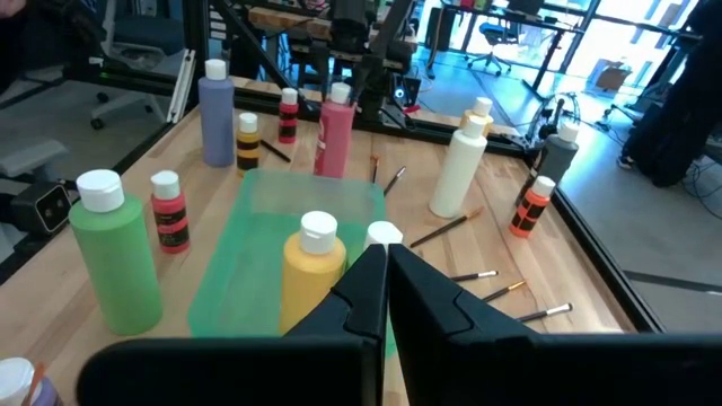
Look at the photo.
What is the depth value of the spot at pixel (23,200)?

Estimated at 39.2 cm.

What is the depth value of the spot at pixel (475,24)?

Estimated at 443.1 cm.

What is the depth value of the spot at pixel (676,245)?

Estimated at 225.1 cm.

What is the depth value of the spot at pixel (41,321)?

Estimated at 34.0 cm.

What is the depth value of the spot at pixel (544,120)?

Estimated at 259.8 cm.

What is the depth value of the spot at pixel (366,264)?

Estimated at 8.9 cm.

